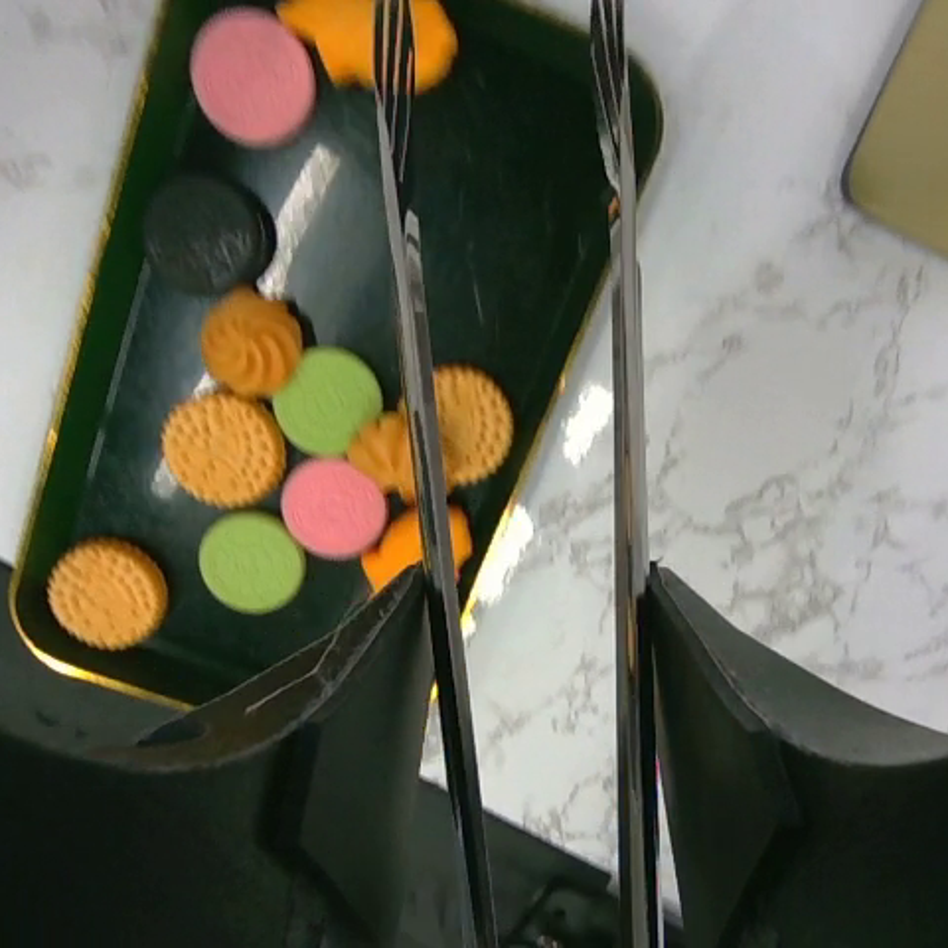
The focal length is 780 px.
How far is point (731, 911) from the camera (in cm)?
7.9
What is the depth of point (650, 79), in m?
0.28
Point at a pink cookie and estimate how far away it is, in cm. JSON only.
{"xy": [332, 504], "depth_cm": 32.6}
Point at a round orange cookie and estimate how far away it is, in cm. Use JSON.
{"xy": [253, 336], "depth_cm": 29.6}
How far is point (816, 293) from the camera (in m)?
0.32
